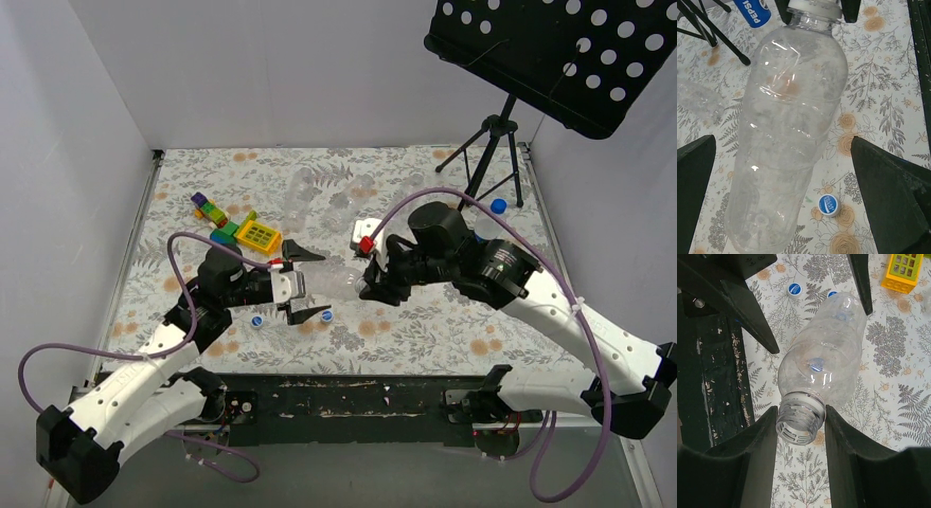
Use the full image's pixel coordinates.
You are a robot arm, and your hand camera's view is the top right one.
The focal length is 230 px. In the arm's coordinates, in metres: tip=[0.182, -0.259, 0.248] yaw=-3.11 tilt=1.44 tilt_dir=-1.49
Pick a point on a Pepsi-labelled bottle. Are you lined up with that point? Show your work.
Pepsi-labelled bottle: at (749, 1)
Where the gripper would land if it went straight down: (783, 141)
Gap right in the image ≈ -0.118 m
Gap up in the image ≈ 0.361 m
Image right, in the arm's axes = (cos(yaw), sin(yaw)) = (cos(-3.11), sin(-3.11)) = (-1.000, -0.032)
Image up, in the arm's axes = (-sin(yaw), cos(yaw)) = (0.032, -1.000)
Move = gap right × image right + gap up × image up = -0.118 × (-1.000, -0.032) + 0.361 × (0.032, -1.000) = (0.130, -0.357) m
Target = tip + move = (0.182, -0.259) + (0.130, -0.357) = (0.312, -0.616) m
Distance to move = √(0.130² + (-0.357)²) = 0.380 m
Lined up (within 0.02 m)? 0.380 ≥ 0.02, so no
